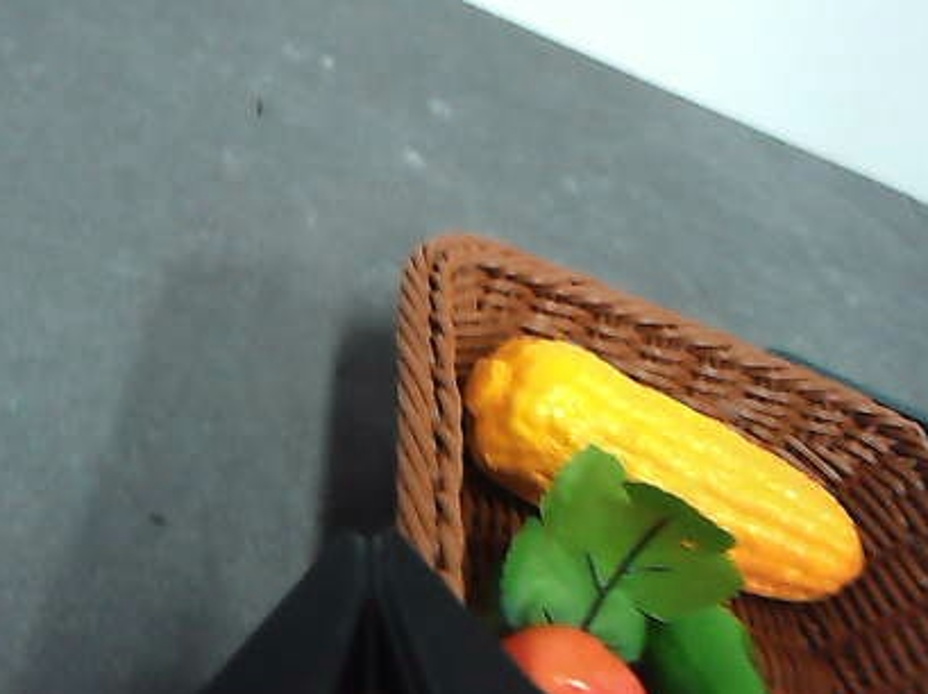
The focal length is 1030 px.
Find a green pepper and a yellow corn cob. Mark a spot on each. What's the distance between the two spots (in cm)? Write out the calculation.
Green pepper: at (709, 692), depth ≈ 24.4 cm
Yellow corn cob: at (543, 400), depth ≈ 28.5 cm
Offset across the image ≈ 7.3 cm
Depth offset = 28.5 − 24.4 = 4.1 cm
Straight-line distance = √(offset across the image² + depth offset²) = √(7.3² + 4.1²) = 8.4 cm
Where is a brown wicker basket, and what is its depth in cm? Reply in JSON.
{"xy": [926, 688], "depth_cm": 29.5}
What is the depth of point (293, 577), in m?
0.276
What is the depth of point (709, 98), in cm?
78.6
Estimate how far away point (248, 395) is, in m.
0.322
